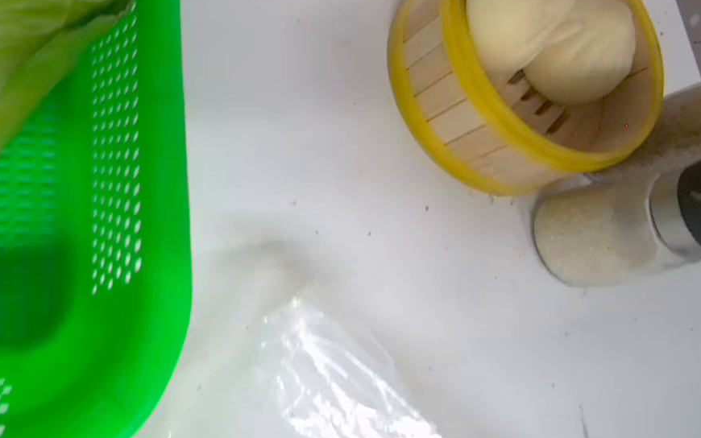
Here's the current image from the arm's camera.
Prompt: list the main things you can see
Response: plastic basket, leafy vegetable, steamer with buns, shaker jars, clear plastic

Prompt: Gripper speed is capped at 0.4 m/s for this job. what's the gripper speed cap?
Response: 0.4 m/s

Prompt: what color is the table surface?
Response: The table surface is white.

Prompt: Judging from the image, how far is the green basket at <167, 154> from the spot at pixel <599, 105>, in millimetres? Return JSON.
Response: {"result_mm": 332}

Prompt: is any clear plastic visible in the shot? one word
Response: Yes

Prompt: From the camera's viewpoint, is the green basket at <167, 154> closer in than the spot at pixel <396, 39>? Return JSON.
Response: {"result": true}

